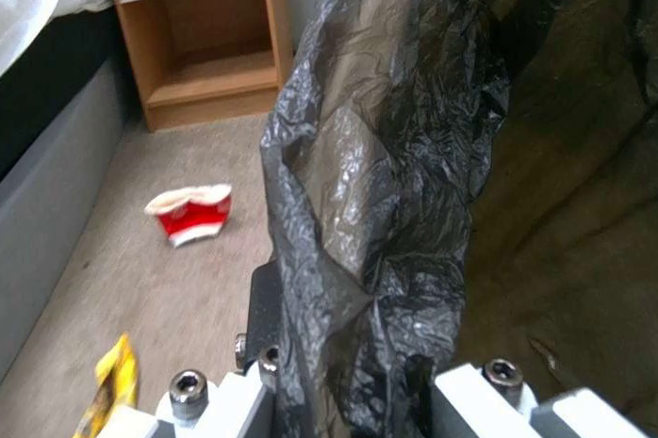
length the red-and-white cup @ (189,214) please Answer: Approximately 13.5 cm.
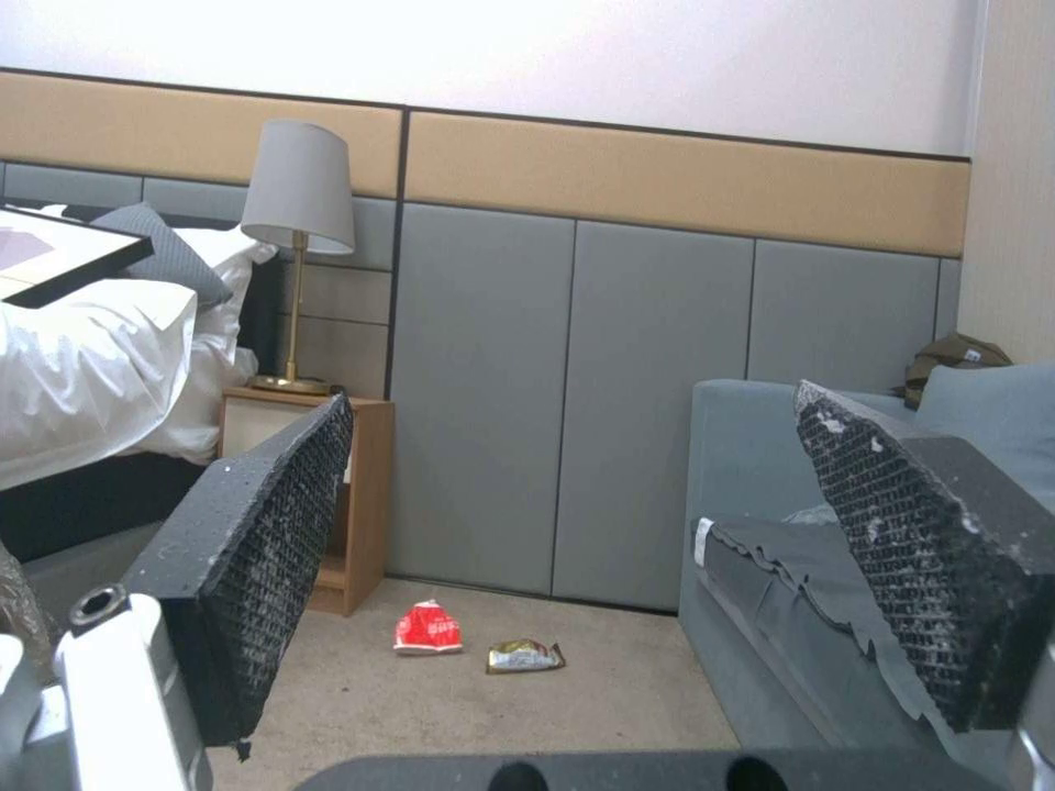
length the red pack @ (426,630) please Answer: Approximately 15.0 cm.
